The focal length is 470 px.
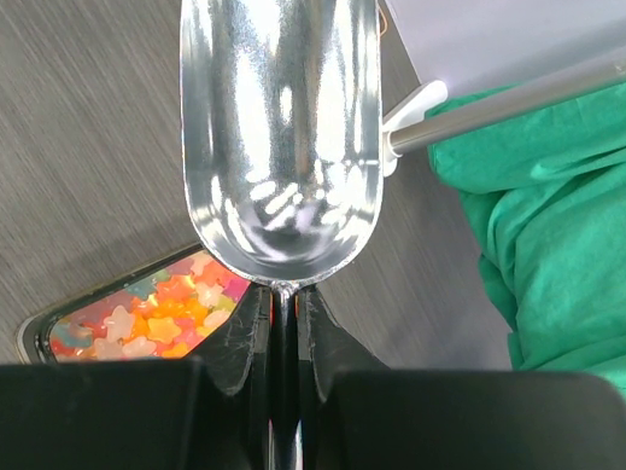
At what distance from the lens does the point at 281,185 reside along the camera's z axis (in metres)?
0.14

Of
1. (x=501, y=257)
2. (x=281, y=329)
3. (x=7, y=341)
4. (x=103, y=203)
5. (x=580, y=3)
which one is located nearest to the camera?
(x=281, y=329)

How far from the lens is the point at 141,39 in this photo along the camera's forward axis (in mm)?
335

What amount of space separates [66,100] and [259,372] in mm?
273

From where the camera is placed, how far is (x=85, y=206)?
0.29 m

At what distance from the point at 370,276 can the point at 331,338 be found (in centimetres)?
38.2

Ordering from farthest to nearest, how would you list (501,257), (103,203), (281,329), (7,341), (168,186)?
(501,257) > (168,186) > (103,203) > (7,341) > (281,329)

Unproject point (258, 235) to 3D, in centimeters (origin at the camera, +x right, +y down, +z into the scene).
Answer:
(-1.6, 0.0, 13.8)

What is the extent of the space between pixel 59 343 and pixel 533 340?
320 mm

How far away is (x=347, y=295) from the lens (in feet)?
1.47

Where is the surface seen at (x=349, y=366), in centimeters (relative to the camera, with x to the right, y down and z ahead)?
(0.6, 2.3, 8.4)

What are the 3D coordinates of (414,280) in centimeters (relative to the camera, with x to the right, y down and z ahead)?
(11.2, 5.1, 52.7)

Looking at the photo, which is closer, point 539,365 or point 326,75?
point 326,75

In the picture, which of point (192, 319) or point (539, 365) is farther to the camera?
point (539, 365)

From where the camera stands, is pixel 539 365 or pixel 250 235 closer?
pixel 250 235

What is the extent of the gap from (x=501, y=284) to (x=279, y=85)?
0.35 m

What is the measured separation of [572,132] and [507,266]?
12.3 cm

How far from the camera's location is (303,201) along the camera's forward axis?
0.454ft

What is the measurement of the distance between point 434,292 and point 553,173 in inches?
7.90

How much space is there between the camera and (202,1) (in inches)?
5.26

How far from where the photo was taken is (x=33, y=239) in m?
0.26

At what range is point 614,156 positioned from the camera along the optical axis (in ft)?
1.25

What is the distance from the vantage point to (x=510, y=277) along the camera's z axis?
1.326 ft
